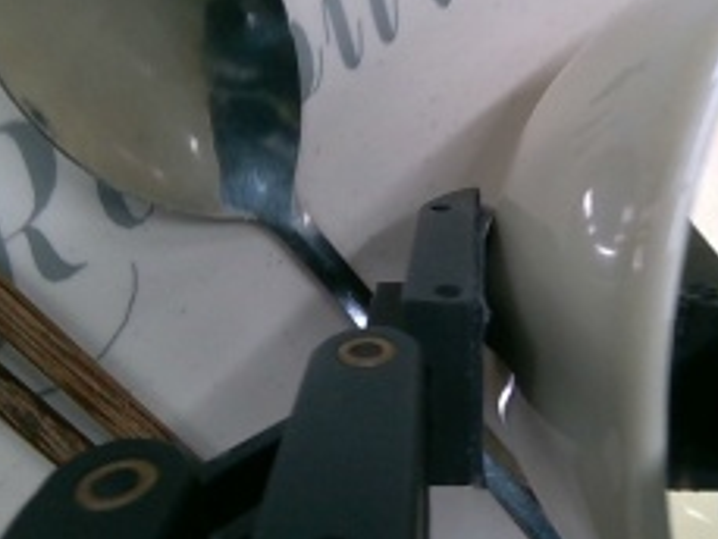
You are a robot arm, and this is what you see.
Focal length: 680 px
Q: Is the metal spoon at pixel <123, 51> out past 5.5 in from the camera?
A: no
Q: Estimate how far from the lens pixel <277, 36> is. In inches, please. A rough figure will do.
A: Maybe 4 in.
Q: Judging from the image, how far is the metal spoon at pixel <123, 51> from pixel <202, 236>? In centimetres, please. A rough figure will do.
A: ~3 cm
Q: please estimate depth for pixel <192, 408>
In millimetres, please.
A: Maybe 108 mm.
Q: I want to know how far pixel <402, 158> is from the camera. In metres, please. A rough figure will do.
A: It's 0.11 m away.
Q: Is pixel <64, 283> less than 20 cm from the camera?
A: yes
